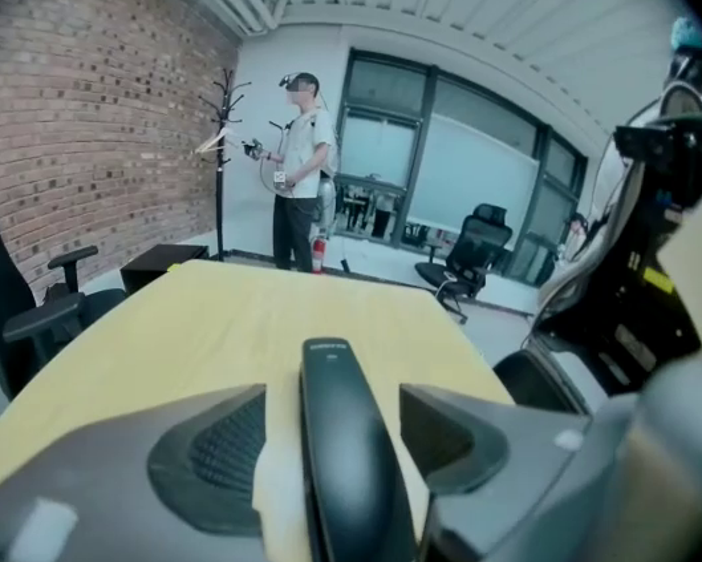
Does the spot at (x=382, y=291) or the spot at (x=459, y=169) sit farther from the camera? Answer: the spot at (x=459, y=169)
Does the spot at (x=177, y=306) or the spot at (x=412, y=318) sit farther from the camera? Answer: the spot at (x=412, y=318)
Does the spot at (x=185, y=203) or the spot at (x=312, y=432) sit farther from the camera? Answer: the spot at (x=185, y=203)
